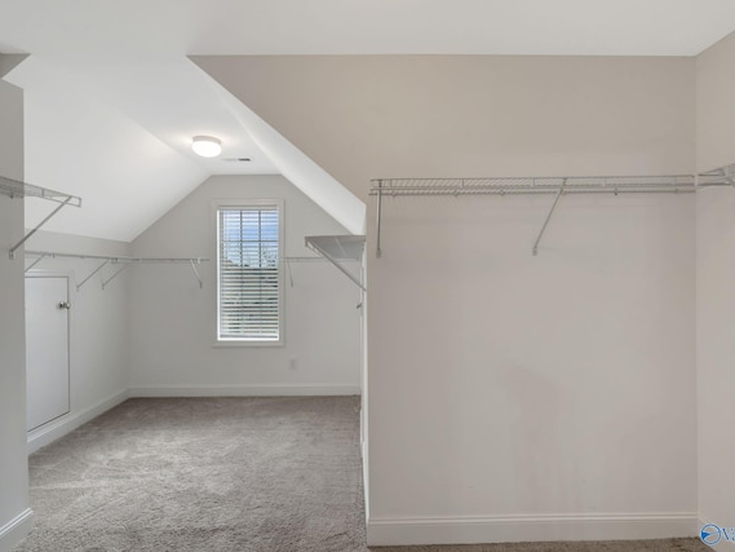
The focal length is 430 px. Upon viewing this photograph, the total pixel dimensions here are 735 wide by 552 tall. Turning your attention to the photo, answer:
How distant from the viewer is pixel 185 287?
4.73 meters

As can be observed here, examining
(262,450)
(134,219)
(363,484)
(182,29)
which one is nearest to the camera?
(182,29)

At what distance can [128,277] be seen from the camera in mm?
4710

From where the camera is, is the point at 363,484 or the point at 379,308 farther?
the point at 363,484

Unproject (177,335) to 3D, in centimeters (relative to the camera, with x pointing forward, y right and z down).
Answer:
(471, -207, 65)

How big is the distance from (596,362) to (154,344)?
4323mm

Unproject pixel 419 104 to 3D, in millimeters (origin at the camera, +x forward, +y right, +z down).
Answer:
(2144, 256, -851)

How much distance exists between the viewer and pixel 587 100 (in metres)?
2.15

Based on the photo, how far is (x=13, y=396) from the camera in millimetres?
2199

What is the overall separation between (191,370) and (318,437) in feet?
6.38

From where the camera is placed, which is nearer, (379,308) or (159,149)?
(379,308)

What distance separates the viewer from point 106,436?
361 centimetres

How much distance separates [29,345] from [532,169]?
374cm

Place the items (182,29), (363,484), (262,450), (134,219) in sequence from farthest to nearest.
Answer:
(134,219) > (262,450) > (363,484) > (182,29)

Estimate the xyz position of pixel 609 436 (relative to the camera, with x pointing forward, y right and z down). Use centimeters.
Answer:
(216, 120, 80)

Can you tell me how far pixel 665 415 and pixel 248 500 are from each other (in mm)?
2329

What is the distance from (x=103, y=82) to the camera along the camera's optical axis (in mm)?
2372

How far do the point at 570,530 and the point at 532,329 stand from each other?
1.01 meters

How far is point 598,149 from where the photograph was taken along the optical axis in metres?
2.16

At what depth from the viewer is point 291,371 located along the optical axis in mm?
4742

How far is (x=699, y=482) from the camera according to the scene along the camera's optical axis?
214cm

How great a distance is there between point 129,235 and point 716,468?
5.05 m

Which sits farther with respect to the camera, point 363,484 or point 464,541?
point 363,484
